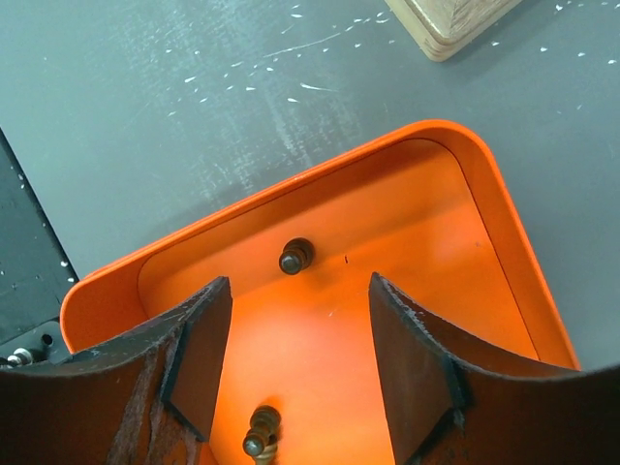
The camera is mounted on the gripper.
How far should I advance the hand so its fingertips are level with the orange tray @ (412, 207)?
4.8 cm
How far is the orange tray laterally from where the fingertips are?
Right: 5.3 cm
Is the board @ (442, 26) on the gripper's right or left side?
Right
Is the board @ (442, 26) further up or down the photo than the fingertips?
Up
